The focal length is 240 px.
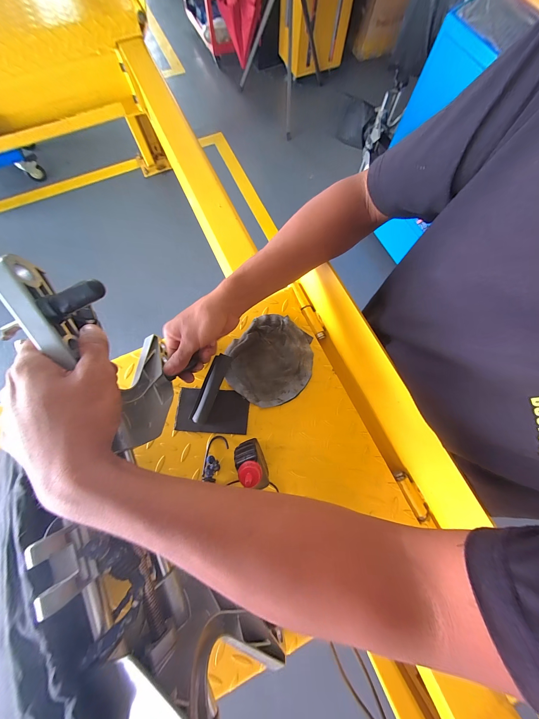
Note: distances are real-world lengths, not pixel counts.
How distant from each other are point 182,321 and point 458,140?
341 mm

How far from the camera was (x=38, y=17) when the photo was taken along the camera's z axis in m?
0.63

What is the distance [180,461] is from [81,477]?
0.23 m

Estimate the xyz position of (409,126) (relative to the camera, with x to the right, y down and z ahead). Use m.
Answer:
(0.660, -1.094, 1.118)

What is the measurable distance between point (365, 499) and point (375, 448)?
7.7cm

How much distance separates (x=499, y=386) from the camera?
0.650ft

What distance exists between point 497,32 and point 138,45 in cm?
120.9

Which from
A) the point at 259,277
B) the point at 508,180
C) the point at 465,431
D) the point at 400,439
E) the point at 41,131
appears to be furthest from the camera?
the point at 41,131

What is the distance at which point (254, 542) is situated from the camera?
159 millimetres

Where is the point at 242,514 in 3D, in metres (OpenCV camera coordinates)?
(-0.019, 0.111, 0.170)

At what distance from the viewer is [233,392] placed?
0.40 m

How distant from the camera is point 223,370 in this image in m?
0.40

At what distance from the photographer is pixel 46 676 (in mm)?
160

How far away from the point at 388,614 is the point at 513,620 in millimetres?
62

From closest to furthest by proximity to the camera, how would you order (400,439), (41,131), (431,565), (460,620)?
(460,620) → (431,565) → (400,439) → (41,131)

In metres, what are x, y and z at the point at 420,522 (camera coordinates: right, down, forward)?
(0.225, 0.243, 0.355)

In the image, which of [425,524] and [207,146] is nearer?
[425,524]

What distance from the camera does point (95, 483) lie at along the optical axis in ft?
0.51

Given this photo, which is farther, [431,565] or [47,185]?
[47,185]

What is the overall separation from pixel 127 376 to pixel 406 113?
5.304 ft

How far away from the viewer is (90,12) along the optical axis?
631 millimetres

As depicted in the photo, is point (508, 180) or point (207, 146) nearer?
point (508, 180)

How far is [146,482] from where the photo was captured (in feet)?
0.55
